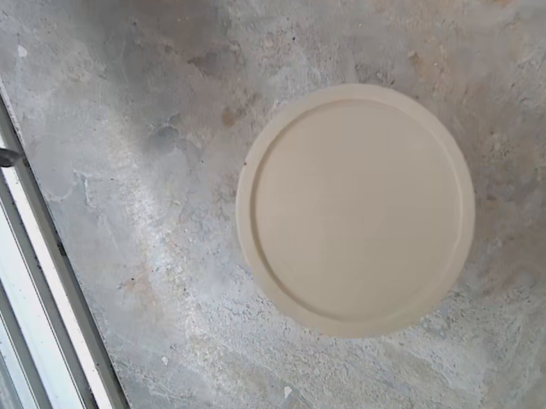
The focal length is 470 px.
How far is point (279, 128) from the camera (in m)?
0.162
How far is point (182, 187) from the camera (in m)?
0.315
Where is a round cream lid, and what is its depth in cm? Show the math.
Location: (354, 208)
Edge pixels: (244, 257), (466, 164)
Apparent size = sqrt((466 - 244)**2 + (257 - 164)**2) = 241 px
Real size ~ 8.1 cm
Distance from the camera = focal length * real size / apparent size = 470 * 8.1 / 241 = 15.8 cm
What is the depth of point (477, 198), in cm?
30.0
